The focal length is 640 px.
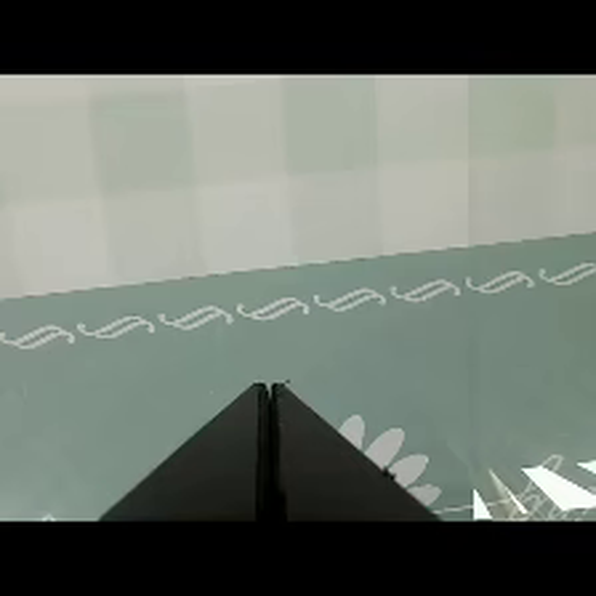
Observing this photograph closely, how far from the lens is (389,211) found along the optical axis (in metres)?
0.285

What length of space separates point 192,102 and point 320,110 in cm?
5.4

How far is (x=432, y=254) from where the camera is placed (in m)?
0.291

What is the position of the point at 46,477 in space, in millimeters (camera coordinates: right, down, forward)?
(-109, 80, 300)

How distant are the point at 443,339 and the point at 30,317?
18.8 cm

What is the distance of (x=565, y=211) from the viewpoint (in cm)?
29.2

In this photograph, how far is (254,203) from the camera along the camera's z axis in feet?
0.913

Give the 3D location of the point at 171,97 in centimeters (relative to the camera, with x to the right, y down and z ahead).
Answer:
(-4.4, -8.8, 26.5)

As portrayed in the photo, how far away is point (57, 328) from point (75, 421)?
45mm

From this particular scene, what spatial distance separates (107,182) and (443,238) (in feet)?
0.491

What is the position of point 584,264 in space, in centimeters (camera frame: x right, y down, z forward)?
(14.3, -2.0, 29.9)

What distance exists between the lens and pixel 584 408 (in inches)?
12.46

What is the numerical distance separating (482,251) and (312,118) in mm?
99

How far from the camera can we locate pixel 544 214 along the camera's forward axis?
11.46 inches

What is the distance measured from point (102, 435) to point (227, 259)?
0.332 ft

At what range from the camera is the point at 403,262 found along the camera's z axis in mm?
291

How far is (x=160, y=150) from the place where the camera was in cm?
26.9

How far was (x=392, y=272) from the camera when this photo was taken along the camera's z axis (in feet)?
0.957
